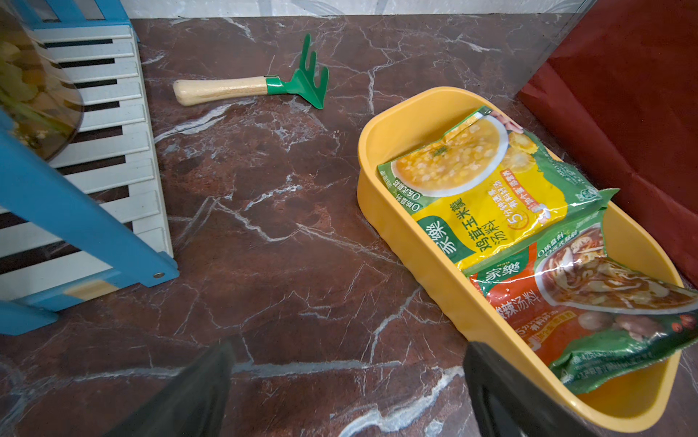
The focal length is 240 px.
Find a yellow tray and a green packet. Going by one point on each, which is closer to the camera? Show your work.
Yellow tray: pixel (626, 404), depth ≈ 13.8 cm
Green packet: pixel (483, 188), depth ≈ 19.5 cm
Comparison: 13.8 < 19.5
Closer: yellow tray
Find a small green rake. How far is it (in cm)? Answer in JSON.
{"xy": [192, 91], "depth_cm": 23.9}
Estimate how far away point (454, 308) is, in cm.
18.1
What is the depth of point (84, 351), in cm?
15.5
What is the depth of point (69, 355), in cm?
15.3
